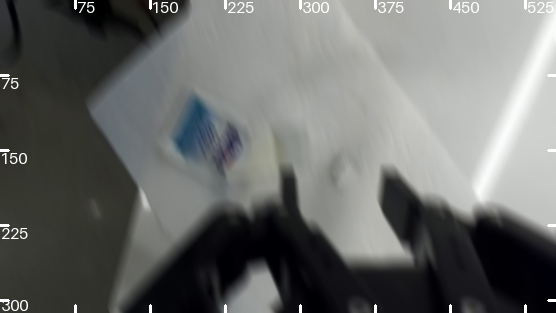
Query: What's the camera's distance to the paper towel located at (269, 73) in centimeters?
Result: 20.3 cm from the camera.
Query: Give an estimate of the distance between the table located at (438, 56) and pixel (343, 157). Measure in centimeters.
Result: About 8.1 cm.
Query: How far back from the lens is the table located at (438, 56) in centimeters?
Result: Maybe 18.9 cm.
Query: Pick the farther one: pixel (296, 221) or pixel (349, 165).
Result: Pixel (349, 165) is deeper.
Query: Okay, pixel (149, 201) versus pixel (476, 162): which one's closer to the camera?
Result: pixel (476, 162)
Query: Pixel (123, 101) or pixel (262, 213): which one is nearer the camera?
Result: Pixel (262, 213) is in front.
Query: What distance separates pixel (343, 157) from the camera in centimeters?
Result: 20.3 cm, roughly.
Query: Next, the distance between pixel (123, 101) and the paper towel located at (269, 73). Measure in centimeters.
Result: Straight line: 10.3 cm.
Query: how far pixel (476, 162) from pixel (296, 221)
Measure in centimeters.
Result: They're about 14.0 cm apart.
